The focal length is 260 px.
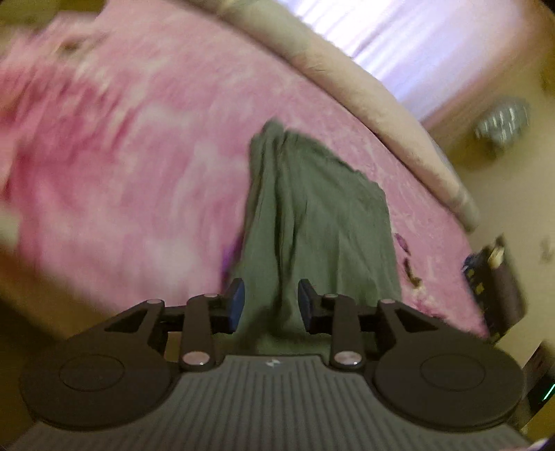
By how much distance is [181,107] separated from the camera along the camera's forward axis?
25.5cm

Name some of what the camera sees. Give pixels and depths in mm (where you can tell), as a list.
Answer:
- grey-green garment [312, 221]
- bright curtain [416, 42]: 1165 mm
- pink floral blanket [139, 155]: 190 mm
- pale beige duvet [381, 104]: 729 mm

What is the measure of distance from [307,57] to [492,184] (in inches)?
78.38

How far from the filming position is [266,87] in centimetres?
43.9

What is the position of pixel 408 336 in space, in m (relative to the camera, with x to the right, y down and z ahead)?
(0.040, 0.032, 0.063)

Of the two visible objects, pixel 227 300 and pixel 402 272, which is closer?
pixel 227 300

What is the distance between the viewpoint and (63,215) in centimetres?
12.9

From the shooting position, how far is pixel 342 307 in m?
0.09

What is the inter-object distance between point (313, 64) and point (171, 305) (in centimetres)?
70.6

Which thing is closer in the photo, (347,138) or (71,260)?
(71,260)

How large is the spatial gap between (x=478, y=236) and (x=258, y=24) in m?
2.07

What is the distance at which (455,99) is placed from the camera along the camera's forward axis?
1.39m

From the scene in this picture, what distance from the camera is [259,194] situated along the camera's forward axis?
242 millimetres

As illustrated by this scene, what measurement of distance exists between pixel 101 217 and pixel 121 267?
0.125 feet

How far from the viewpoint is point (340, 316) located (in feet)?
0.27

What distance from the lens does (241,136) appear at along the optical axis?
0.965 feet

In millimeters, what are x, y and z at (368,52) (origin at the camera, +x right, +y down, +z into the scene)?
(618, -1114, 1304)

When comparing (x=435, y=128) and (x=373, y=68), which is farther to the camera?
(x=435, y=128)
